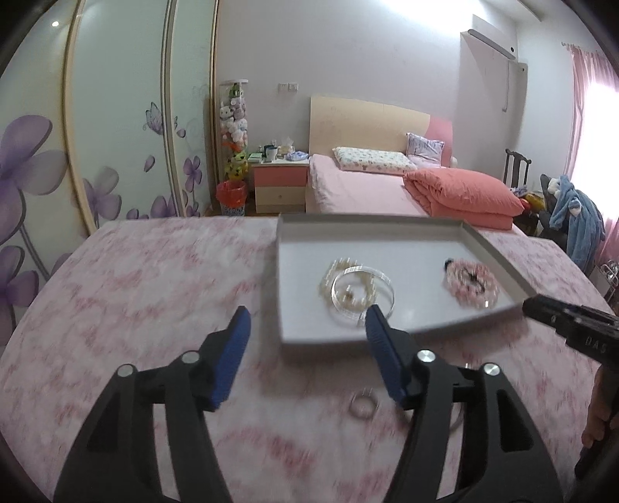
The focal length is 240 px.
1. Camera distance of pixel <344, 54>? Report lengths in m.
approx. 1.557 m
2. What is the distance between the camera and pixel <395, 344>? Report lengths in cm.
approx. 8.2 cm
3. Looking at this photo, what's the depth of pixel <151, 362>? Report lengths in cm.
approx. 15.9 cm
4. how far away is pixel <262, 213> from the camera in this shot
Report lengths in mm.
approx. 2016 mm
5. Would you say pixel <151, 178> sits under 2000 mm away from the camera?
yep
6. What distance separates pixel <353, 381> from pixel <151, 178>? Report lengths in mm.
approx. 1349 mm
